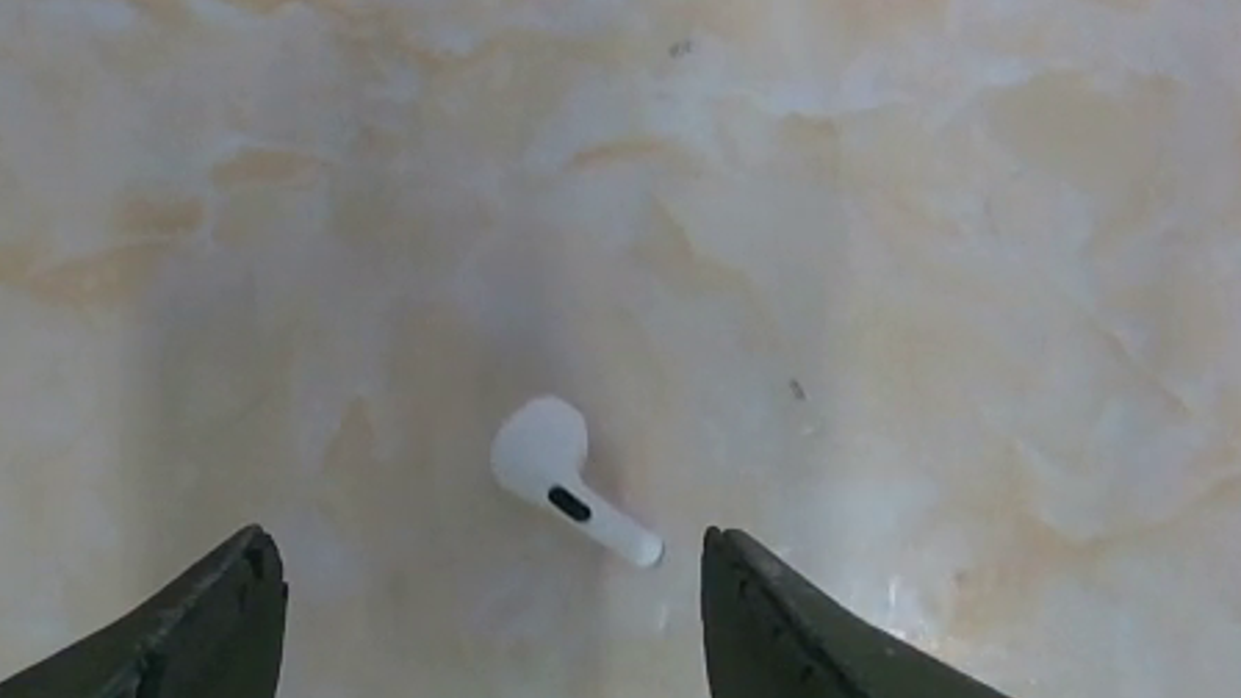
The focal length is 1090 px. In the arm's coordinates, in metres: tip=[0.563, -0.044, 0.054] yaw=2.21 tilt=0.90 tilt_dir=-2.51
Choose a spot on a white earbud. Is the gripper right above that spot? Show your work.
White earbud: at (544, 439)
Where the gripper would land: (495, 543)
Error right in the picture ≈ 0.008 m
Error up in the picture ≈ 0.017 m
Picture right, in the arm's axes = (cos(yaw), sin(yaw)) = (cos(2.21), sin(2.21)) = (-0.597, 0.803)
Picture up, in the arm's axes = (-sin(yaw), cos(yaw)) = (-0.803, -0.597)
Move = error right × picture right + error up × picture up = 0.008 × (-0.597, 0.803) + 0.017 × (-0.803, -0.597) = (-0.018, -0.004) m
Target = tip + move = (0.563, -0.044) + (-0.018, -0.004) = (0.545, -0.048) m
Distance to move = √((-0.018)² + (-0.004)²) = 0.018 m
Lined up (within 0.02 m)? 0.018 < 0.02, so yes
